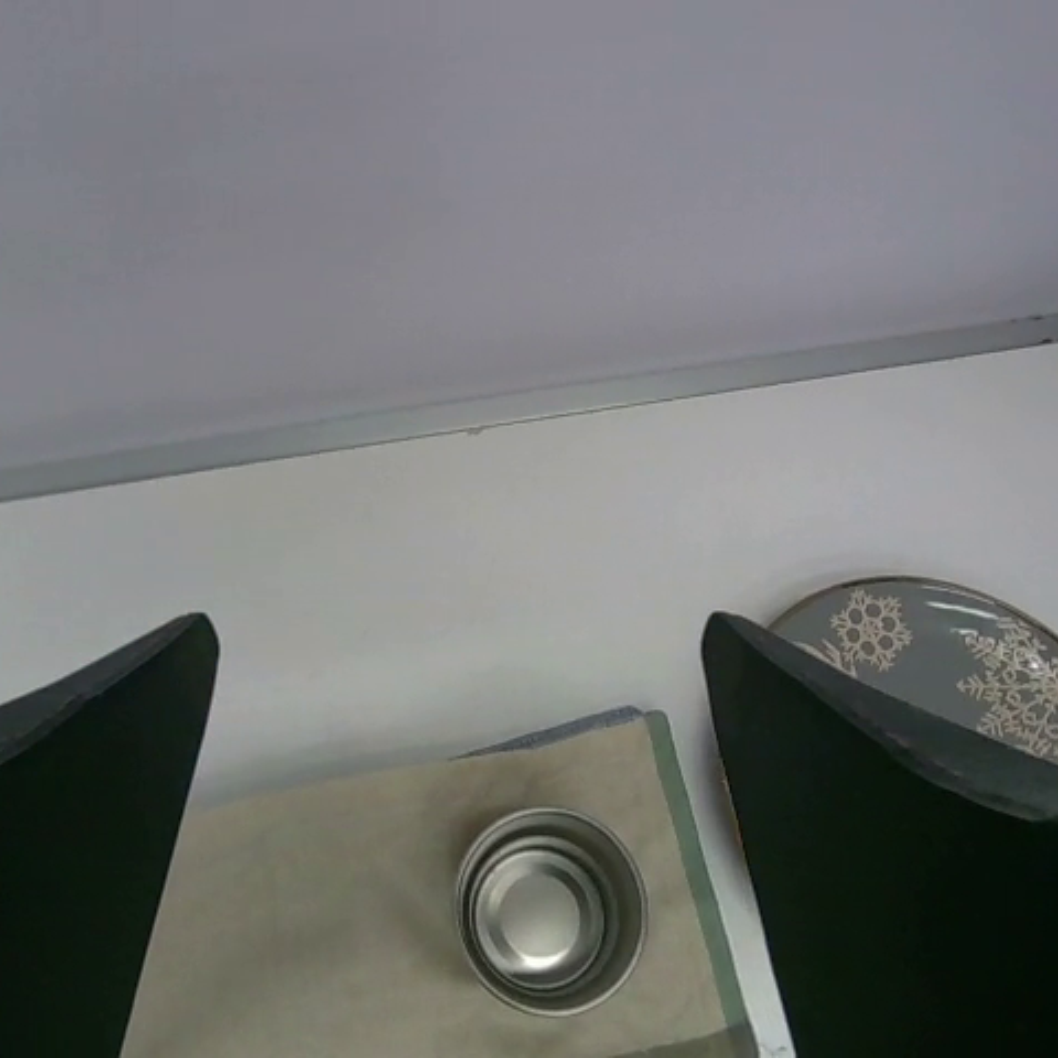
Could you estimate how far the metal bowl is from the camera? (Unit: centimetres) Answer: 40.1 cm
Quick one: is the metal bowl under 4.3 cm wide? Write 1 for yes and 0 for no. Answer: 0
